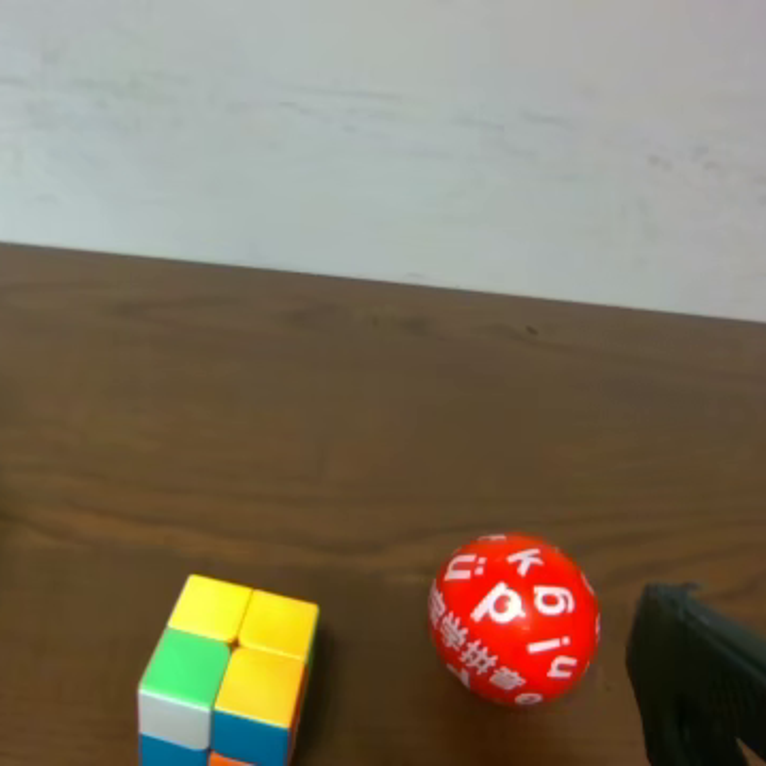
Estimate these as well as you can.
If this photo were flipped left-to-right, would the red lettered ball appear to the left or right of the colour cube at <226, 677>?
left
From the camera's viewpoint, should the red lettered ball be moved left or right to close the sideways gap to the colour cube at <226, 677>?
left
